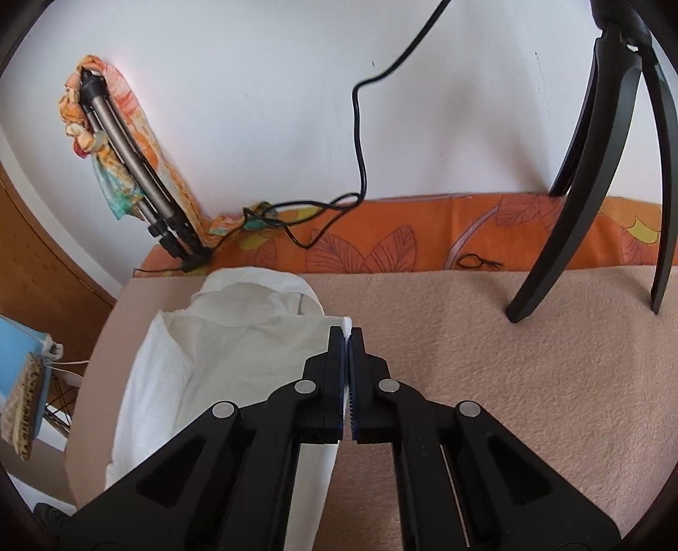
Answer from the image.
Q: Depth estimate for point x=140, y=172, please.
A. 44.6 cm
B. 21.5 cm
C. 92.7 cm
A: B
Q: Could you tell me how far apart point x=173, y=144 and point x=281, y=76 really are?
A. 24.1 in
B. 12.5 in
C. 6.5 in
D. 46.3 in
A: C
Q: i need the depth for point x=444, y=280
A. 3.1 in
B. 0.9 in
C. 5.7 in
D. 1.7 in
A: C
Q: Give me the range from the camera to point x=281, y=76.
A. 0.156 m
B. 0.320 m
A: A
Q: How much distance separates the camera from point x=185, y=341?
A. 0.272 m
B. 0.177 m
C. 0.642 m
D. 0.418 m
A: B
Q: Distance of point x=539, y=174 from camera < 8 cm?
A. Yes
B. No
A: B
